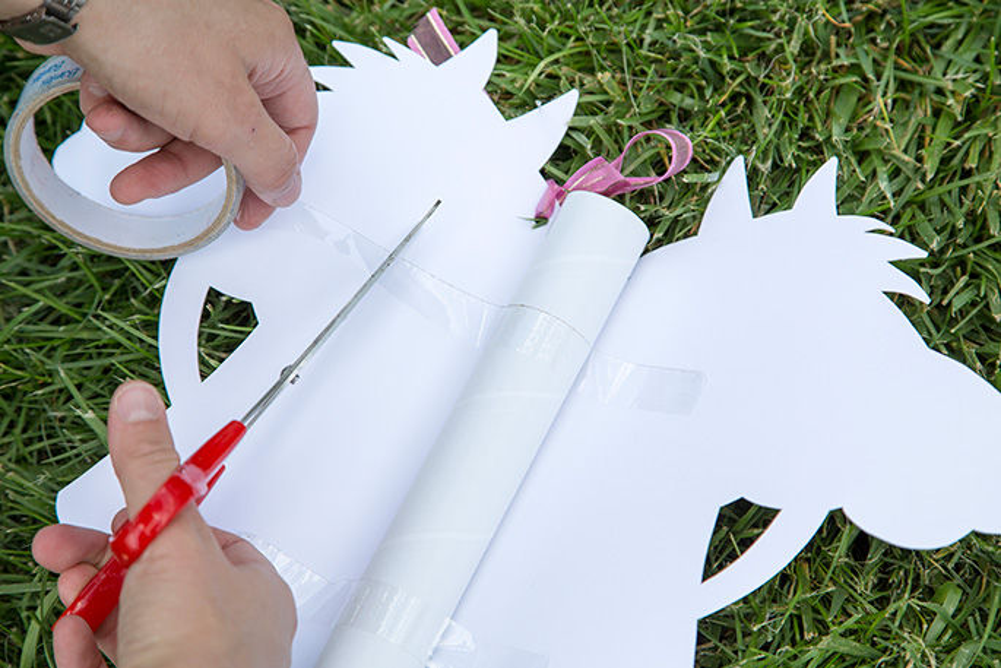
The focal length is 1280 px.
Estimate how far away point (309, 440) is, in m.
0.516
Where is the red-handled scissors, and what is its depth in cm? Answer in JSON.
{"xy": [200, 471], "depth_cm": 45.1}
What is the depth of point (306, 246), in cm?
54.8
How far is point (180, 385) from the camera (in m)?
0.533
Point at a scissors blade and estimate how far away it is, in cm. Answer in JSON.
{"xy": [332, 326], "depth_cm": 51.5}
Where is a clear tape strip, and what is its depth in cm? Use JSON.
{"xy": [534, 338], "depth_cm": 50.4}
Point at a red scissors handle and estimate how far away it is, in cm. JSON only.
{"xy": [110, 585], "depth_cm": 46.0}
